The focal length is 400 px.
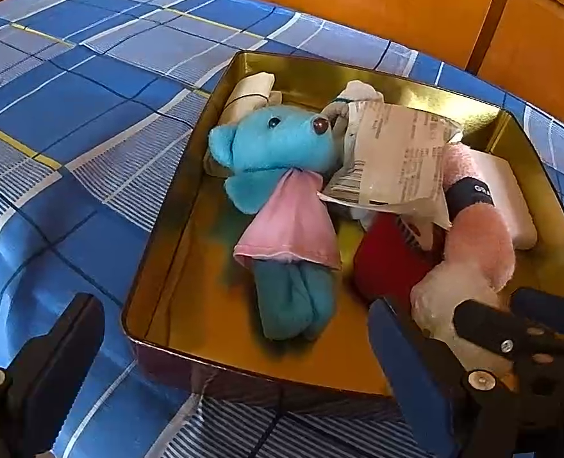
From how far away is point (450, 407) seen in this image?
0.233 ft

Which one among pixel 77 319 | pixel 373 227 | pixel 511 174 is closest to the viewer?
pixel 77 319

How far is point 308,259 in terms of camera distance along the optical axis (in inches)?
8.36

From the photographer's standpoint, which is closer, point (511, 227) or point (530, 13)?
point (511, 227)

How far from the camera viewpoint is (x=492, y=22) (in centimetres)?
41.6

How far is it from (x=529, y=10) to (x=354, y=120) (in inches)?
14.45

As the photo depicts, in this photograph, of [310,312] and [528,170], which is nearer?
[310,312]

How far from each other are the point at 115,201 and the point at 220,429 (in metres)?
0.160

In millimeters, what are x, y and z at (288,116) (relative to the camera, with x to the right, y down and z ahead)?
(4, -65, 222)

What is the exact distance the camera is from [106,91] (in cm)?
32.0

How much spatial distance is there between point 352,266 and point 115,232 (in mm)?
150

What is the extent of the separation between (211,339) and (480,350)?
0.134 meters

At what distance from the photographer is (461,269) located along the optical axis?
7.96 inches

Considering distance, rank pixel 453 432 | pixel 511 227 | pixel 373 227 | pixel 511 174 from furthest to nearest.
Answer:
pixel 511 174 → pixel 511 227 → pixel 373 227 → pixel 453 432

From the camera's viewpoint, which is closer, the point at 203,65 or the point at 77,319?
the point at 77,319

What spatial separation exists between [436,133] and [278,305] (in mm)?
142

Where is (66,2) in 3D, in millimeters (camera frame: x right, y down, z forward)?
(-320, -339, 457)

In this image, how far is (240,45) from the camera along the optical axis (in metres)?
0.416

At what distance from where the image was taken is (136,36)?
0.401 metres

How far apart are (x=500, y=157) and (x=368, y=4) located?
304 mm

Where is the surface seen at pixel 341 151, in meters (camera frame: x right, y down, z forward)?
(0.038, -0.047, 0.240)

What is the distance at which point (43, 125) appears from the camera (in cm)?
27.6

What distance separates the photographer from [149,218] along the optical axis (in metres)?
0.244
